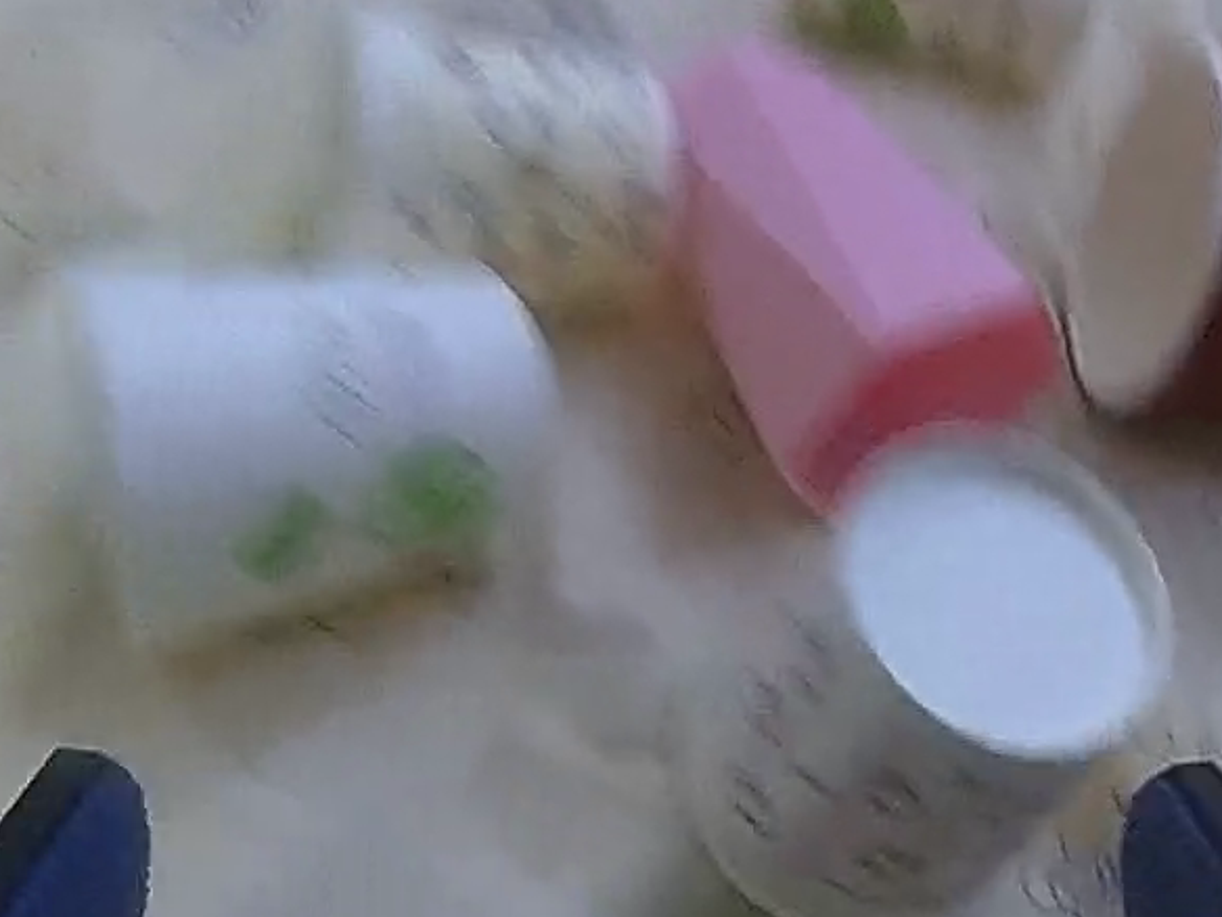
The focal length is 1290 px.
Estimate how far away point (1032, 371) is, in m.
0.255
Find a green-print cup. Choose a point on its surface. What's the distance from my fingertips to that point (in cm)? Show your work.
Where the fingertips would meet: pixel (628, 755), depth ≈ 13.1 cm
Green-print cup: pixel (325, 440), depth ≈ 20.9 cm
Forward = object depth − fingertip depth = 20.9 − 13.1 = 7.8 cm
Right of the fingertips ≈ -5.0 cm
Down from the fingertips ≈ -3.1 cm
Straight-line distance = √(forward² + right² + down²) = √(7.8² + (-5.0)² + (-3.1)²) = 9.8 cm
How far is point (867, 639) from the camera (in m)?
0.169
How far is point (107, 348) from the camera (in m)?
0.194
